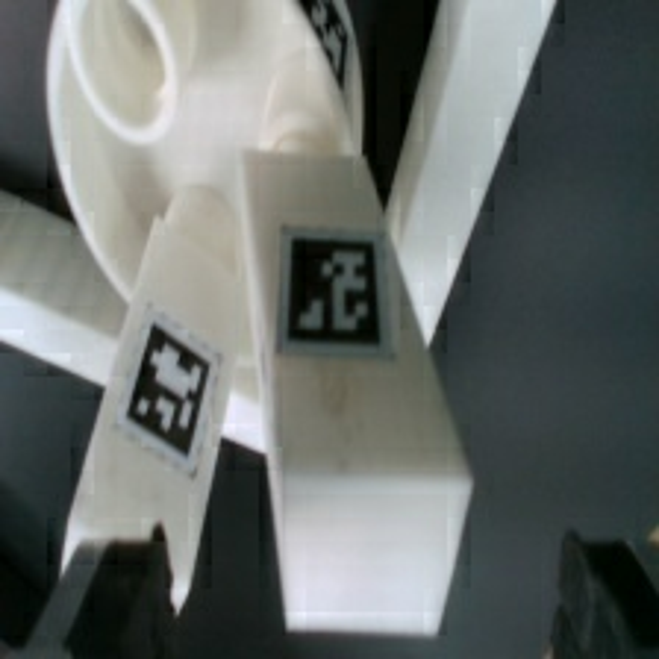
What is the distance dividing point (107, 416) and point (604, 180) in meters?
0.180

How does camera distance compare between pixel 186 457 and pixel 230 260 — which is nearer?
pixel 186 457

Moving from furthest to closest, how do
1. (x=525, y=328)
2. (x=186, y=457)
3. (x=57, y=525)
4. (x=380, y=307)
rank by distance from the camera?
(x=57, y=525) → (x=525, y=328) → (x=186, y=457) → (x=380, y=307)

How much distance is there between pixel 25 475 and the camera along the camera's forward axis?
0.975 ft

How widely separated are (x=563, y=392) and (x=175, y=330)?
0.575 ft

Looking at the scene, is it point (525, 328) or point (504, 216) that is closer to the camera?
point (504, 216)

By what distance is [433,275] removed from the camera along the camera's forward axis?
0.524ft

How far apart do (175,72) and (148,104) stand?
0.059 ft

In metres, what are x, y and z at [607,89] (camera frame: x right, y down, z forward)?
(0.094, -0.045, 0.160)

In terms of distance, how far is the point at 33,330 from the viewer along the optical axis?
0.647 feet

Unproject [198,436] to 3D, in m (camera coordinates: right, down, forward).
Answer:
(-0.046, 0.021, 0.156)

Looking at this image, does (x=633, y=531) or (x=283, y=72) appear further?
(x=633, y=531)

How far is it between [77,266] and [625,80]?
21.9 cm

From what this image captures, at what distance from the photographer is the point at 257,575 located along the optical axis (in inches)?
12.79

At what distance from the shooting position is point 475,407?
9.09 inches

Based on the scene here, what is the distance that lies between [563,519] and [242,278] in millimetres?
197

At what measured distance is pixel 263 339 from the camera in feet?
0.344

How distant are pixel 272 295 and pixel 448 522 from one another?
0.154 feet

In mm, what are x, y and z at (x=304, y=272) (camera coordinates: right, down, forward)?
(-7, -7, 110)

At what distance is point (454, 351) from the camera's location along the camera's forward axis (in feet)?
0.712

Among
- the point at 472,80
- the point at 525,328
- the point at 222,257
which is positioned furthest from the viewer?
the point at 525,328

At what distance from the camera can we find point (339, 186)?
0.125 metres

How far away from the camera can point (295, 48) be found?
5.92 inches
